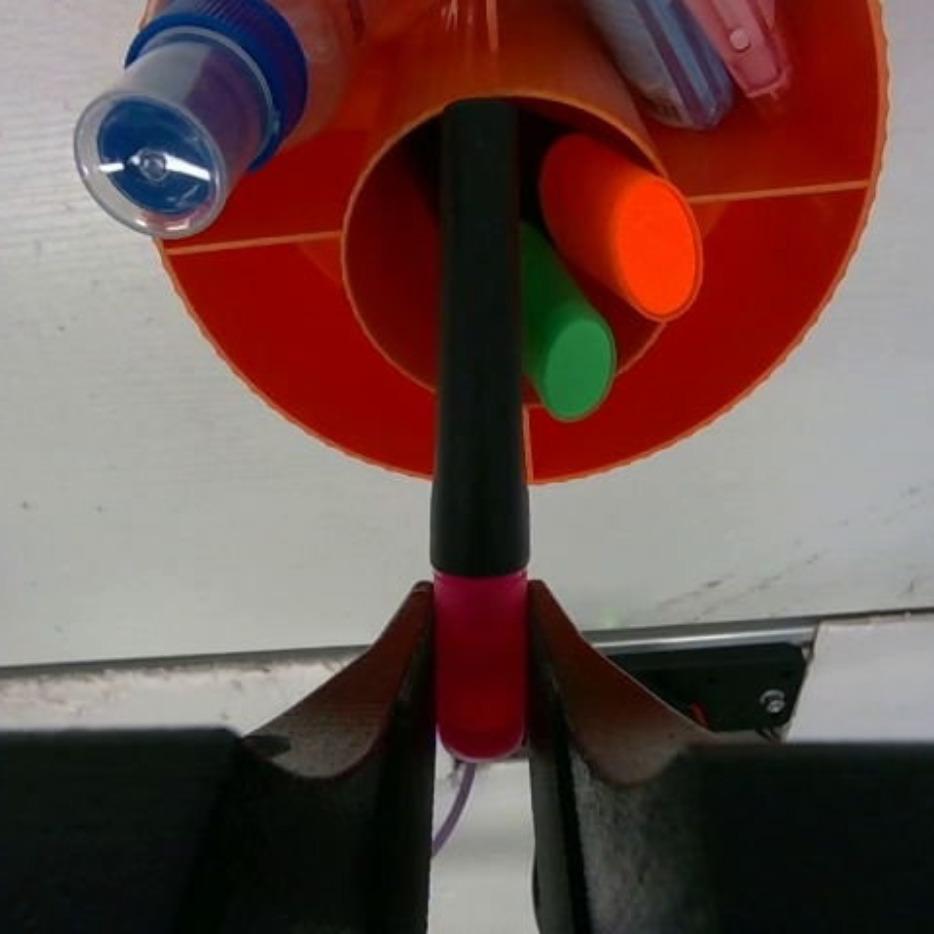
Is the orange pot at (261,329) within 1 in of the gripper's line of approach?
no
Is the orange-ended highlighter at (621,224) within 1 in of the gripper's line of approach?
no
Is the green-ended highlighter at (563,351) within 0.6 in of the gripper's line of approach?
no
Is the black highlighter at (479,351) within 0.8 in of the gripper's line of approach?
no
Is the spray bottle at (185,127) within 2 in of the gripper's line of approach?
no
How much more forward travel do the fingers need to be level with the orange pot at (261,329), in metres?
0.068 m.
